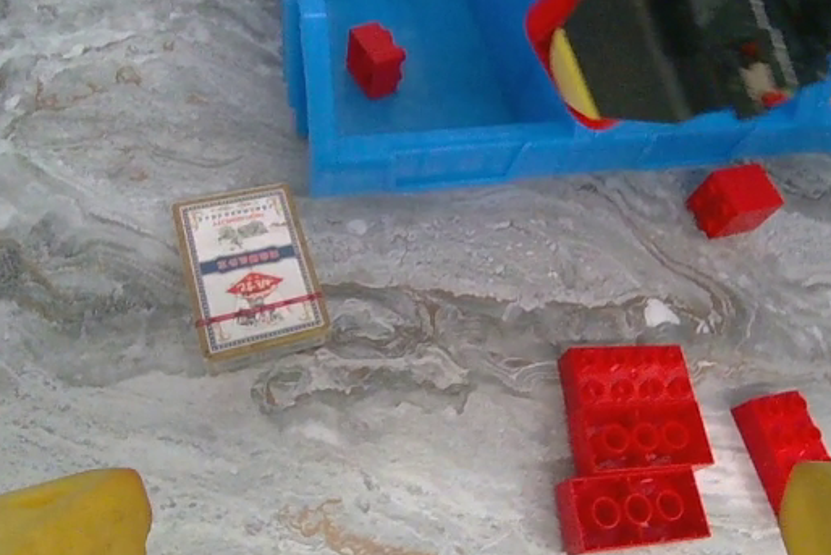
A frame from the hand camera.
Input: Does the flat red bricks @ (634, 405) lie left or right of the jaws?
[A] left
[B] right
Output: [B]
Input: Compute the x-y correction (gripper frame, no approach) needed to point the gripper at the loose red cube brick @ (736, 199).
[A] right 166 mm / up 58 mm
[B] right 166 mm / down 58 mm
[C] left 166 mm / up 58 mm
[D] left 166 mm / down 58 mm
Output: [B]
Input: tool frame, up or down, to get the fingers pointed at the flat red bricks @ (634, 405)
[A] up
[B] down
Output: [B]
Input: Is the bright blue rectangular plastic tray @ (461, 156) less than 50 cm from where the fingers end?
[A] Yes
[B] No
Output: [A]
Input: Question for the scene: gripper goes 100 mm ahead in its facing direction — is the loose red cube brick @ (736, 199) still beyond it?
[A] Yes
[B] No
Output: [A]
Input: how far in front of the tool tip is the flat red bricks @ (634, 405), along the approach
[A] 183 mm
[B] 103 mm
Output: [A]
